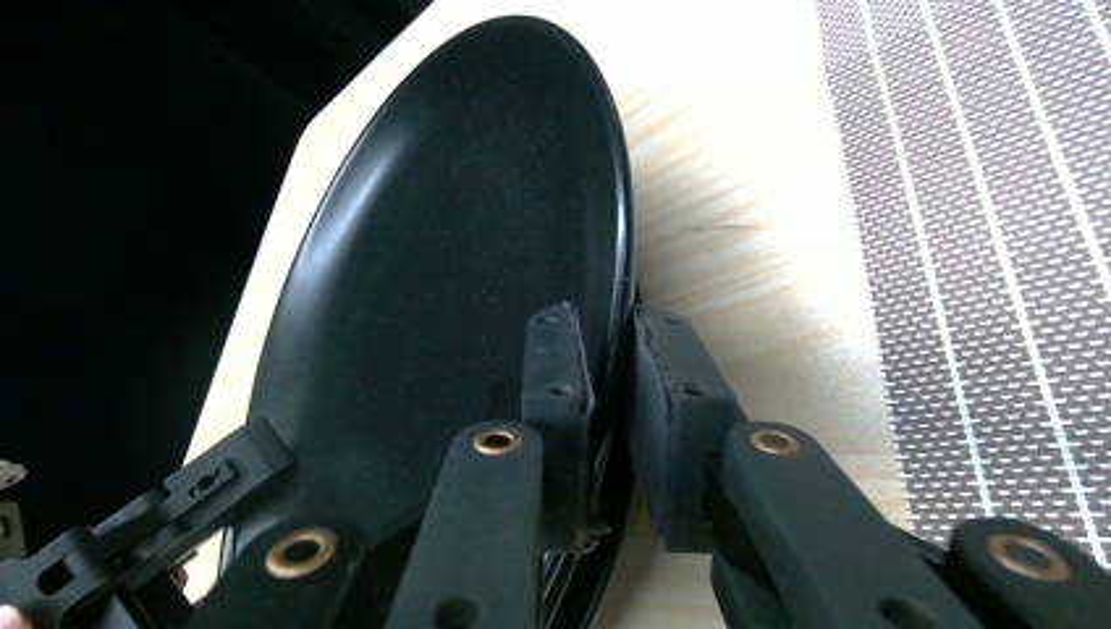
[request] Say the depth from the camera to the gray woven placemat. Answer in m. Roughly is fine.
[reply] 0.13 meters
